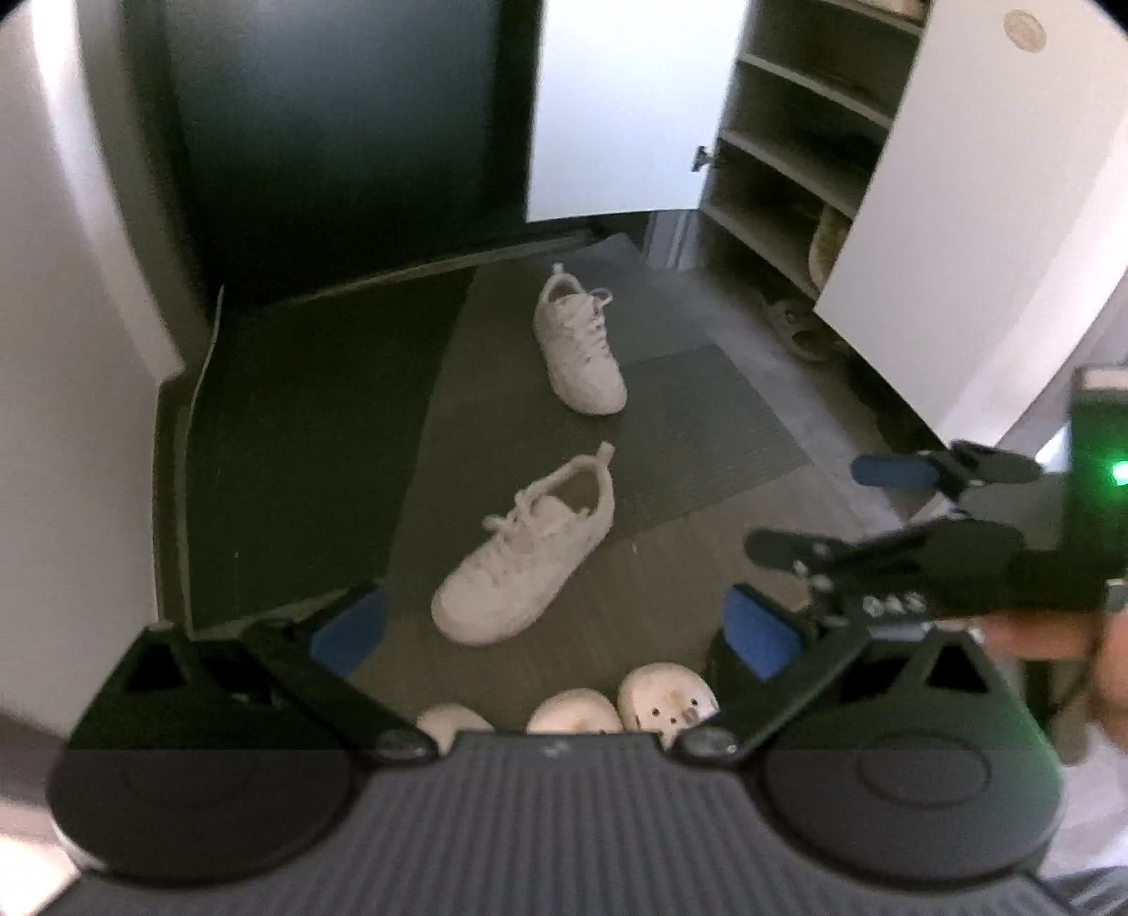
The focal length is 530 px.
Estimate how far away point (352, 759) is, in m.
0.059
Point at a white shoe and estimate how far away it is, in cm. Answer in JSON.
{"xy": [503, 586], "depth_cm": 58.2}
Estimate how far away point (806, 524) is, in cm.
74.5
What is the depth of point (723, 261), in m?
1.131
